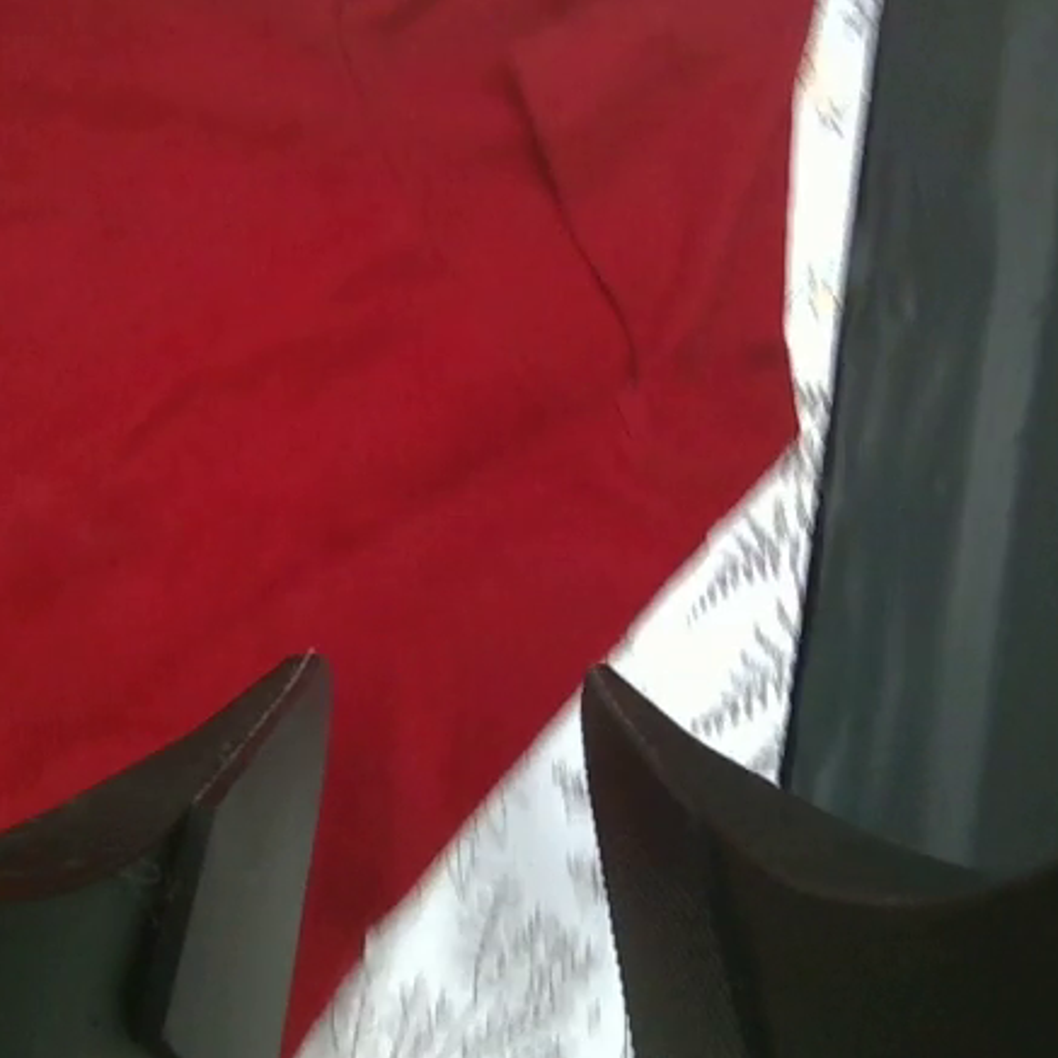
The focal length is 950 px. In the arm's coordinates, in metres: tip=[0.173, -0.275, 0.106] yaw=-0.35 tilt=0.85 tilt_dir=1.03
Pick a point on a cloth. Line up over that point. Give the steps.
Cloth: at (175, 332)
Spot straight below the gripper: (375, 619)
Gap right in the image ≈ -0.048 m
Gap up in the image ≈ 0.069 m
Image right, in the arm's axes = (cos(yaw), sin(yaw)) = (cos(-0.35), sin(-0.35)) = (0.939, -0.343)
Image up, in the arm's axes = (-sin(yaw), cos(yaw)) = (0.343, 0.939)
Move = gap right * image right + gap up * image up = -0.048 * (0.939, -0.343) + 0.069 * (0.343, 0.939) = (-0.021, 0.081) m
Goal = tip + move = (0.173, -0.275) + (-0.021, 0.081) = (0.152, -0.194) m
Length of the move = sqrt((-0.021)^2 + 0.081^2) = 0.084 m
Lined up already (within 0.02 m)? 0.084 >= 0.02, so no
